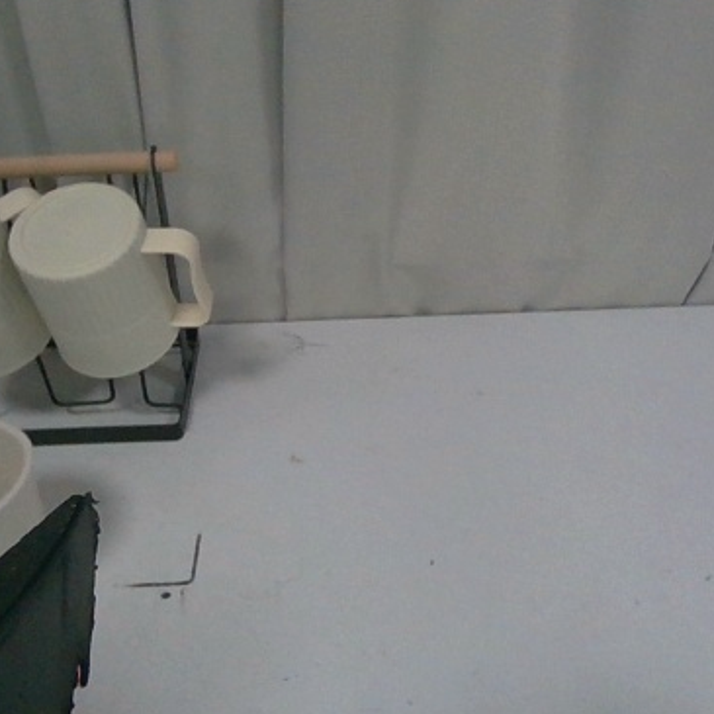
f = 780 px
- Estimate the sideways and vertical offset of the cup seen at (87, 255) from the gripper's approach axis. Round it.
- 13 centimeters to the left and 11 centimeters down.
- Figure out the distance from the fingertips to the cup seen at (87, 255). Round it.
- About 35 centimeters.
